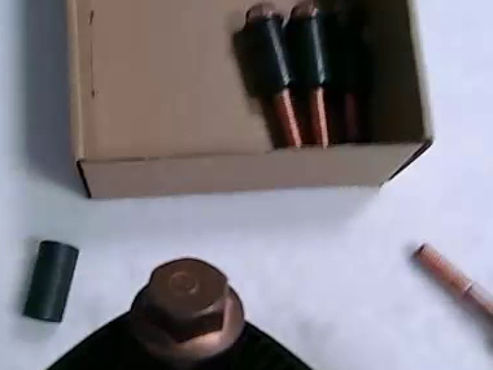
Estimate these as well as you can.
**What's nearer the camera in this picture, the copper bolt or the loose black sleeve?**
the copper bolt

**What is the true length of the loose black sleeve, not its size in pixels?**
3.9 centimeters

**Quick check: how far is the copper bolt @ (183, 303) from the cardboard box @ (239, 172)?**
18.0 centimeters

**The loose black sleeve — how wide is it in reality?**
1.9 centimeters

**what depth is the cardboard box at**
28.7 centimeters

